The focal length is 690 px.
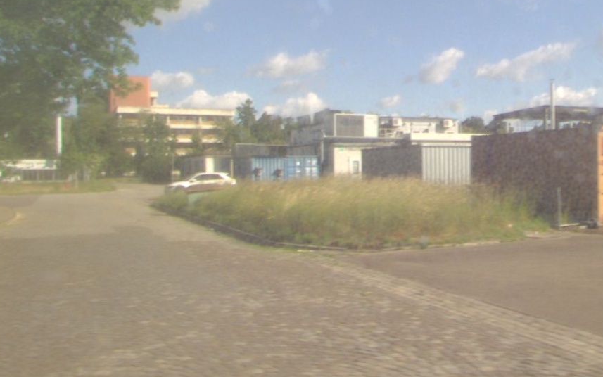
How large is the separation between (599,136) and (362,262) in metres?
8.26

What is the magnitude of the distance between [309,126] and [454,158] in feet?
102

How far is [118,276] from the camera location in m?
10.9

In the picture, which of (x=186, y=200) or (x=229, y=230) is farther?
(x=186, y=200)

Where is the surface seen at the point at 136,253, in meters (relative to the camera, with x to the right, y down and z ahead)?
(-3.10, 1.20, 13.96)

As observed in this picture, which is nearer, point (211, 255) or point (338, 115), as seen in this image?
point (211, 255)

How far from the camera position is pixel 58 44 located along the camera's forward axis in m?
26.7

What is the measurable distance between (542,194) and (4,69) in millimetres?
22422

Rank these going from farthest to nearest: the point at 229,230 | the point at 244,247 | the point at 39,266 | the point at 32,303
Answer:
the point at 229,230, the point at 244,247, the point at 39,266, the point at 32,303

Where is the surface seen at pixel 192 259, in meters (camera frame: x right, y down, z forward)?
(-1.94, 1.26, 13.17)

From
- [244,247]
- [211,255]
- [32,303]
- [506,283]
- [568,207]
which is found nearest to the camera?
[32,303]

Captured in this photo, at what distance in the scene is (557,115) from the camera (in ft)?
211

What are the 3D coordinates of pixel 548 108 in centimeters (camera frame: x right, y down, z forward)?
(2214, -685, 5942)

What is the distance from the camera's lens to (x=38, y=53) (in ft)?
101

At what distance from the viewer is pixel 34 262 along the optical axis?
1280 cm

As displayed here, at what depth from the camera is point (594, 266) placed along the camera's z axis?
10682 millimetres

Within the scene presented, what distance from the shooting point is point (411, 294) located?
906 cm

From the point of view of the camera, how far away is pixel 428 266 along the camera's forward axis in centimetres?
1162

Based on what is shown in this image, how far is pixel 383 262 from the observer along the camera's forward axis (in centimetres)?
1233

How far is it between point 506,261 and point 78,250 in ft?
28.3

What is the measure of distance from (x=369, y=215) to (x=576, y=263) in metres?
5.71

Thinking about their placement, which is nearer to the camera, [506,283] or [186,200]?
[506,283]

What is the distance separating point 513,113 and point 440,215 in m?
52.5
